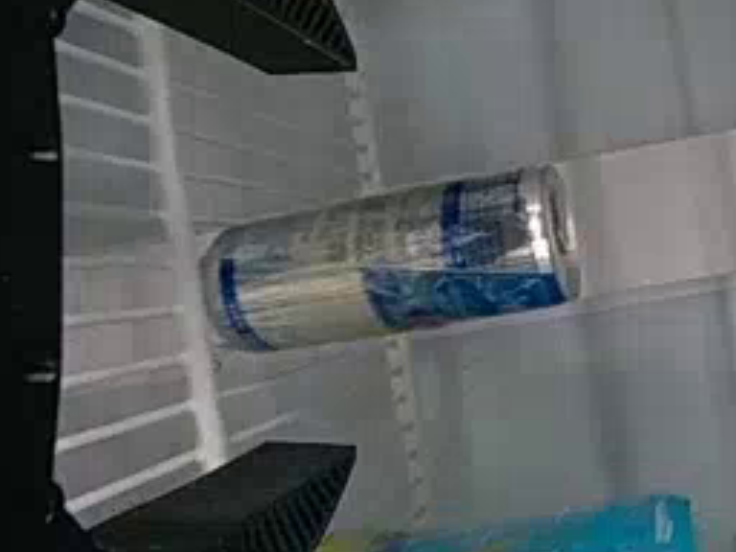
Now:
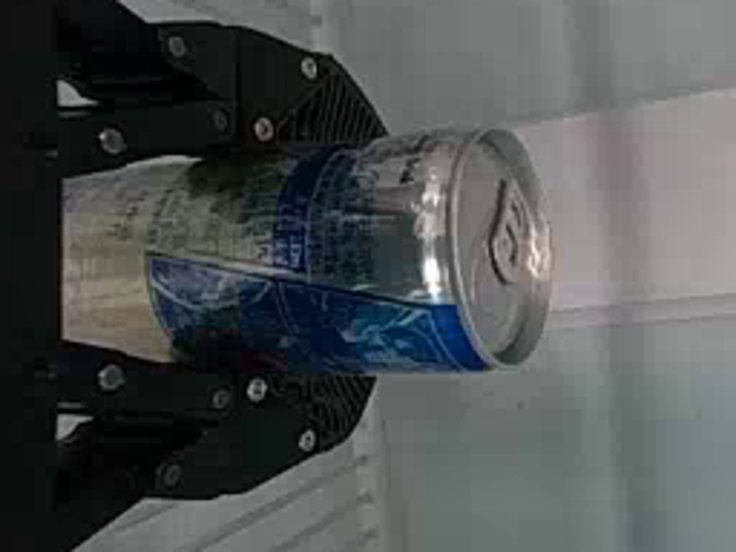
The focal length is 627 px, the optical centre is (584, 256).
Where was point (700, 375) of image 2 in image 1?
[653, 343]
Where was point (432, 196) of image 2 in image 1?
[539, 221]
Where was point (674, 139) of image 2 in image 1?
[628, 178]
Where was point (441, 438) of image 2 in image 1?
[459, 411]
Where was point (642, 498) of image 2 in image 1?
[617, 438]
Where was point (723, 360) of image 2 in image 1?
[669, 331]
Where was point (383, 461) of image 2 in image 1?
[417, 431]
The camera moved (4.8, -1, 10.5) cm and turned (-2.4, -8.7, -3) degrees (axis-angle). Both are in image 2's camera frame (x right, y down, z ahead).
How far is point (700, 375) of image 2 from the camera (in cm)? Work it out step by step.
Match in image 1: (653, 343)
Lens distortion: small
Corrected for the turn = (653, 343) rotated by (2.4, 8.7, 3) degrees = (747, 325)
Parallax in y = 325 - 375 = -50 px
Pixels from centre = 325 - 256 = 69 px
Depth = (focal length * move down - pixels from centre * move ahead) / parallax = (627 * (-1) - 69 * 10.5) / (-50) = (-627 - 724.5) / (-50) = -1351.5 / (-50) = 27.0 cm
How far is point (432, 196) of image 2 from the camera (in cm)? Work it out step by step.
Match in image 1: (539, 221)
Lens distortion: small
Corrected for the turn = (539, 221) rotated by (2.4, 8.7, 3) degrees = (637, 195)
Parallax in x = 637 - 432 = 205 px
Pixels from centre = 637 - 584 = 53 px
Depth = (focal length * move right - pixels from centre * move ahead) / parallax = (627 * 4.8 - 53 * 10.5) / 205 = (3009.6 - 556.5) / 205 = 2453.1 / 205 = 12.0 cm
